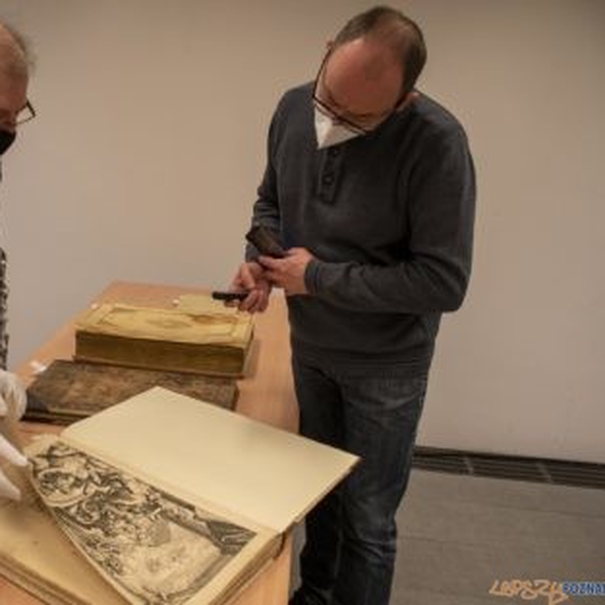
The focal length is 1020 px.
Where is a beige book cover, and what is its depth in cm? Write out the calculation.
Position in the image: (165, 339)
Opposite edges: (76, 333), (250, 345)
Apparent size = √((250 − 76)² + (345 − 333)²) = 174 px
True size ≈ 39.0 cm
Distance from the camera = focal length × true size / apparent size = 1020 × 39.0 / 174 = 228.6 cm
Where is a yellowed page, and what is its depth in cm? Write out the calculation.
Position in the image: (213, 457)
Opposite edges: (70, 426), (333, 484)
Apparent size = √((333 − 70)² + (484 − 426)²) = 269 px
True size ≈ 47.6 cm
Distance from the camera = focal length × true size / apparent size = 1020 × 47.6 / 269 = 180.5 cm
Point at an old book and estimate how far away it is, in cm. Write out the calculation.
Position in the image: (113, 389)
Opposite edges: (28, 393), (234, 383)
Apparent size = √((234 − 28)² + (393 − 383)²) = 206 px
True size ≈ 43.0 cm
Distance from the camera = focal length × true size / apparent size = 1020 × 43.0 / 206 = 212.9 cm
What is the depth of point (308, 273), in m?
1.972
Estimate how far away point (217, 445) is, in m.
1.850
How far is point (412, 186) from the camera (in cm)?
191.5
